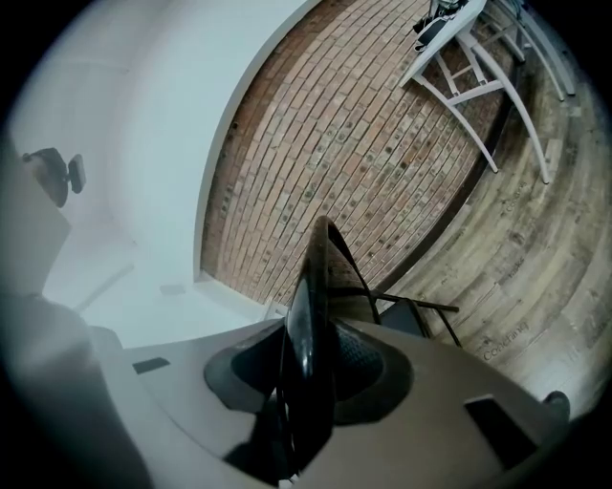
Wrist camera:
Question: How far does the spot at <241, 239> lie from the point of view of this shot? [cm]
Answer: 92.7

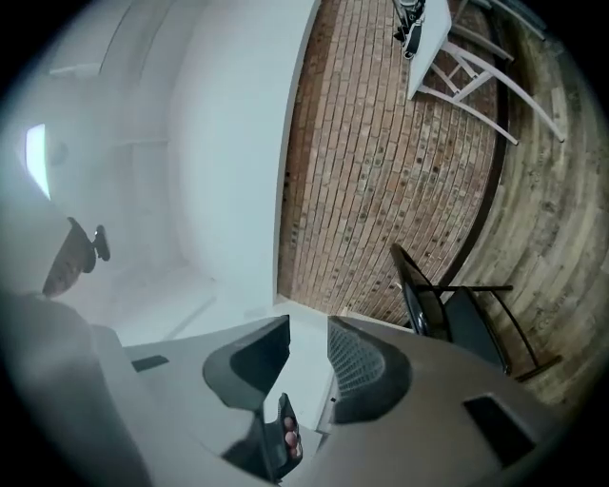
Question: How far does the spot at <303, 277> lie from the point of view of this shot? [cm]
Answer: 126.1

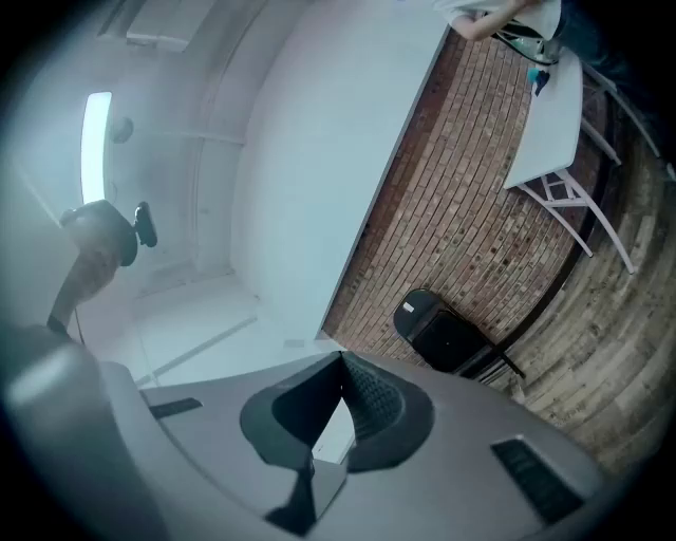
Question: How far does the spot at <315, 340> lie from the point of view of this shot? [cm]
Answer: 156.4

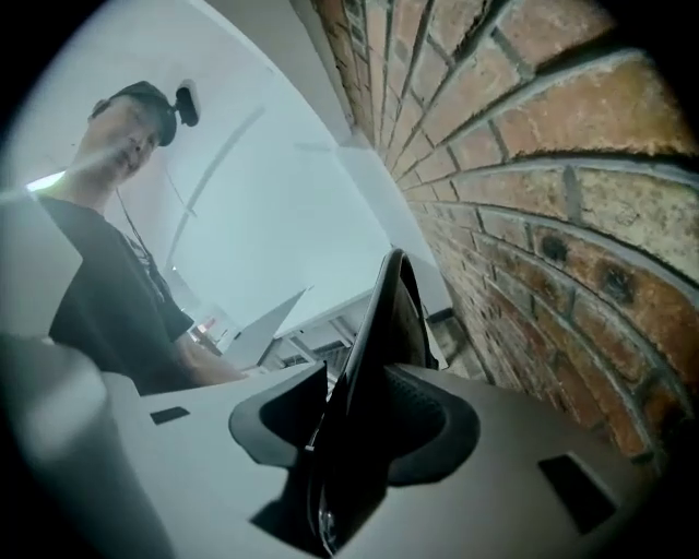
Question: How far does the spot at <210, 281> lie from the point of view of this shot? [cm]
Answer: 146.9

